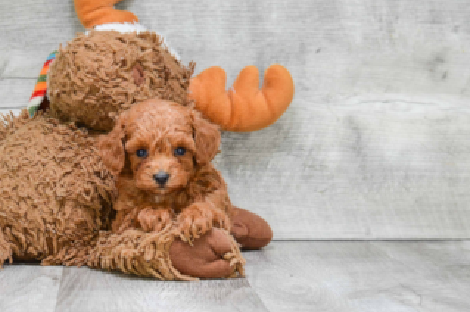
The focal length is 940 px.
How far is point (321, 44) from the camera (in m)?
1.002
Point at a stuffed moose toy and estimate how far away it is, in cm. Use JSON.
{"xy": [65, 165], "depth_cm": 86.5}
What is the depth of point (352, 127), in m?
1.014
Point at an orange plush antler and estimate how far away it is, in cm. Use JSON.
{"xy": [242, 97], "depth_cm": 91.7}
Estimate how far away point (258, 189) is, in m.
1.017
